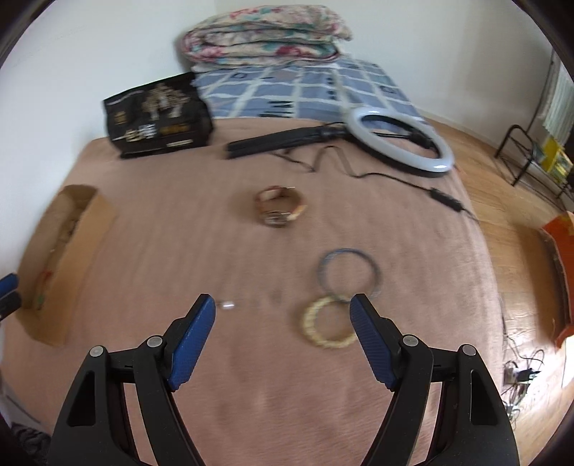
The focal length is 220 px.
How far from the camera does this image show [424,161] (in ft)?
1.018

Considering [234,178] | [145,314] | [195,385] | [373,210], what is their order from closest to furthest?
1. [195,385]
2. [145,314]
3. [373,210]
4. [234,178]

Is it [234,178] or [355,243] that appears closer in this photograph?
[355,243]

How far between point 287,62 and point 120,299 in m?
1.029

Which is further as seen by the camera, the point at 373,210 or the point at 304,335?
the point at 373,210

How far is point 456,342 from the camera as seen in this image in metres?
0.181

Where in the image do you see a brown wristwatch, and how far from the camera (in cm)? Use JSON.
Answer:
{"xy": [280, 208], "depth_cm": 28.7}

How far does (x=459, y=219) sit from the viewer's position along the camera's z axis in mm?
278

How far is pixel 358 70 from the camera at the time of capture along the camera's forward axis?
2.573ft

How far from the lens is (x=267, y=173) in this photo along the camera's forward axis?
331 millimetres

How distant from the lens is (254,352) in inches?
7.67

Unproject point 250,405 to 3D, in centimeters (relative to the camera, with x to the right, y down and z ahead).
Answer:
(-3.0, 16.0, 16.5)

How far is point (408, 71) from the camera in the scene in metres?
0.938

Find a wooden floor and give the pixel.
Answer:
(502,208)

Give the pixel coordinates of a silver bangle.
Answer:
[350,274]

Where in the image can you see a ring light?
[398,140]

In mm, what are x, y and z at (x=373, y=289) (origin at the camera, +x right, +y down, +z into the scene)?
(102, 57, 226)

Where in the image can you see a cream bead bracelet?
(325,323)

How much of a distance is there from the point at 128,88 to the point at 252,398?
94.6cm

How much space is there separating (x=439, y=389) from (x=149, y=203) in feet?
1.555

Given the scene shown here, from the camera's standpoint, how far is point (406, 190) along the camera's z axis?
311 millimetres

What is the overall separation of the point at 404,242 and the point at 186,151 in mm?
406
